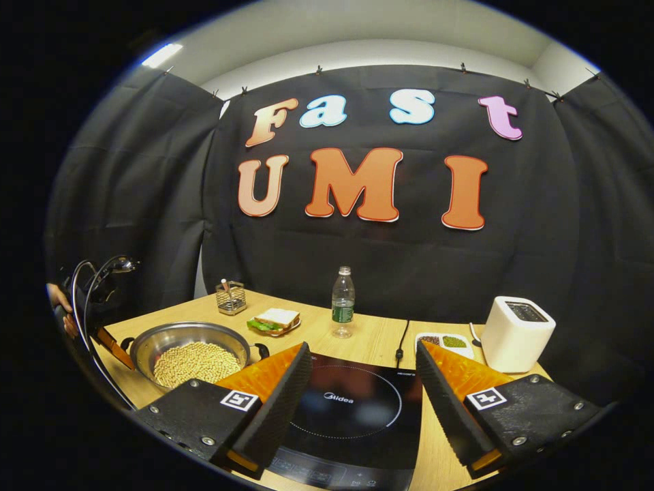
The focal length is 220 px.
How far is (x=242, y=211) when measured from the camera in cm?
90.4

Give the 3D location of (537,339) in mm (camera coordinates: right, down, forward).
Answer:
(392, 209, 227)

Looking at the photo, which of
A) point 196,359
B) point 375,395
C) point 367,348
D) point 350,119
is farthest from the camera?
point 350,119

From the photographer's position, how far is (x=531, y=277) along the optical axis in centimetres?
49.5

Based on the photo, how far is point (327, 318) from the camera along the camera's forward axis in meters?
0.68

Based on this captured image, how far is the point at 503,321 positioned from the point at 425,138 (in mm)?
656

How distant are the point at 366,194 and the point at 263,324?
0.55 metres

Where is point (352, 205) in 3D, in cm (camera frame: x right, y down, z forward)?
(8.3, -15.1, 71.6)

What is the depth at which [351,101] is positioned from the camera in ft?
2.20

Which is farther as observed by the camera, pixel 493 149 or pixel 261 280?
pixel 261 280

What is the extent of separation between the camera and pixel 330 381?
0.31 meters

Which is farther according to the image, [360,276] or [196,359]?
[360,276]

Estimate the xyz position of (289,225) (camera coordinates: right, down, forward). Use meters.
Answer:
(-0.144, -0.087, 0.831)

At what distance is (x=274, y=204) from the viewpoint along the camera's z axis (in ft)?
2.70

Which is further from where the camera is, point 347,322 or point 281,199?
point 281,199

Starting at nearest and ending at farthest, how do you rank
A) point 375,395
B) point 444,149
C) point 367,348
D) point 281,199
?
1. point 375,395
2. point 367,348
3. point 444,149
4. point 281,199

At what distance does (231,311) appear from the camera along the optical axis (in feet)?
2.08

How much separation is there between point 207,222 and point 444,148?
1.07 m

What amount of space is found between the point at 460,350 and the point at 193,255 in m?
1.18

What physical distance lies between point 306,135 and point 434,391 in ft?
2.91

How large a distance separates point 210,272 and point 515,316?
3.965 ft

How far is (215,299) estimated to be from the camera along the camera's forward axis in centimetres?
73.9

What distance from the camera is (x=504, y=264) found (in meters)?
0.55
